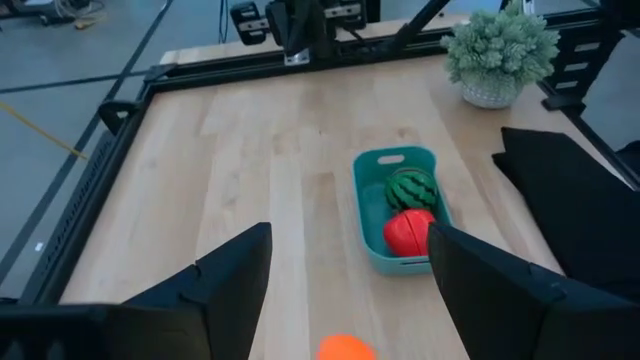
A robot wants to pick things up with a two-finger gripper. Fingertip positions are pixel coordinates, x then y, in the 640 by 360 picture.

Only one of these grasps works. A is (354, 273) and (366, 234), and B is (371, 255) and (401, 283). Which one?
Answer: A

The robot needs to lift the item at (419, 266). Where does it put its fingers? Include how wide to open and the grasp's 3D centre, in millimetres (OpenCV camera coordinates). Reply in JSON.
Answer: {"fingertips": [[352, 257], [428, 275]], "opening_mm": 80, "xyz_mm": [70, 87, 340]}

